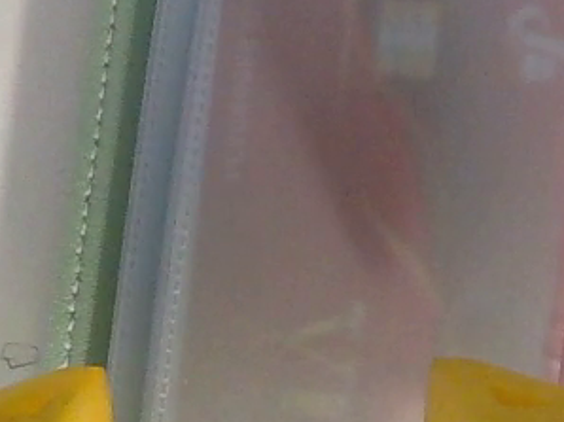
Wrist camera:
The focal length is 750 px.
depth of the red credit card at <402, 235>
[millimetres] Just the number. 106
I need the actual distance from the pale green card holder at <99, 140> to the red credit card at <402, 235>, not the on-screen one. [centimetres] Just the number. 4.9
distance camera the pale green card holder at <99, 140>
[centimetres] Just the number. 11.7
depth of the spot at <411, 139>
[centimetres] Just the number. 10.5
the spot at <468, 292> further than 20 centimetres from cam nope
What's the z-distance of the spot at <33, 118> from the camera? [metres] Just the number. 0.119
